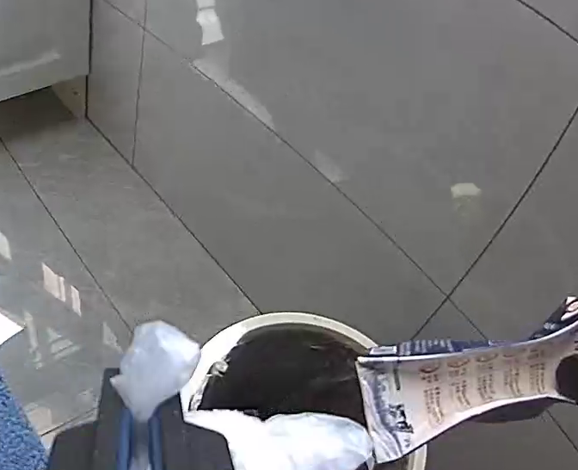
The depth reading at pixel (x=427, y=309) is 594 mm.
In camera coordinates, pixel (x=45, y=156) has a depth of 949 mm.
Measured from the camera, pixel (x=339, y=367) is 558 mm away.
